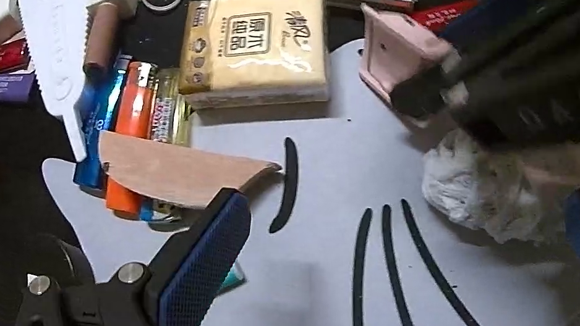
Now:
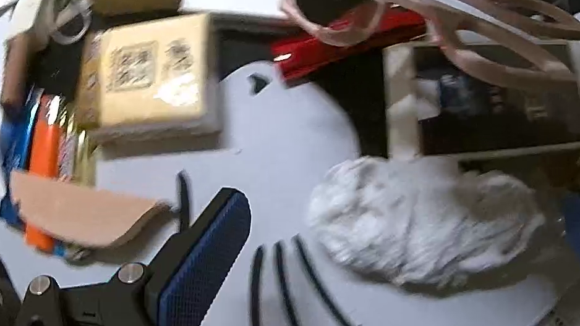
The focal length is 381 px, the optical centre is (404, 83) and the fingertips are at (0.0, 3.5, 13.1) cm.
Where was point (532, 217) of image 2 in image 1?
out of view
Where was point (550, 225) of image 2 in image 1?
out of view
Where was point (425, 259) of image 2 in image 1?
[529, 218]
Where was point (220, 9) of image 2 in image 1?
out of view
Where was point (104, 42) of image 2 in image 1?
[212, 10]
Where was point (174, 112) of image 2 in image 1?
[294, 77]
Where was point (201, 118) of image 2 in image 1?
[321, 85]
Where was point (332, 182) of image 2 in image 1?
[450, 145]
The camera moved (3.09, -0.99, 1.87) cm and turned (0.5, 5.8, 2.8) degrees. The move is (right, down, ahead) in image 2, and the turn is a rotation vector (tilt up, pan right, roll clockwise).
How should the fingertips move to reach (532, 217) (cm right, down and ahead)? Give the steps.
Match in image 1: out of view, so can't triangulate
Depth by eye ≈ 13.3 cm
Right of the camera ≈ 4.9 cm
Down from the camera ≈ 5.1 cm
From the fingertips = (right, down, depth) - fingertips = (4.9, 5.1, 13.3) - (0.0, 3.5, 13.1) = (4.9, 1.6, 0.2) cm
Between the fingers? maybe
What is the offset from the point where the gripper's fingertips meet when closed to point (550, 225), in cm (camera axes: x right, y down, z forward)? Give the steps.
Match in image 1: out of view, so can't triangulate
Depth by eye ≈ 17.1 cm
Right of the camera ≈ 7.3 cm
Down from the camera ≈ 7.1 cm
From the fingertips = (right, down, depth) - fingertips = (7.3, 7.1, 17.1) - (0.0, 3.5, 13.1) = (7.3, 3.6, 4.0) cm
Between the fingers? no
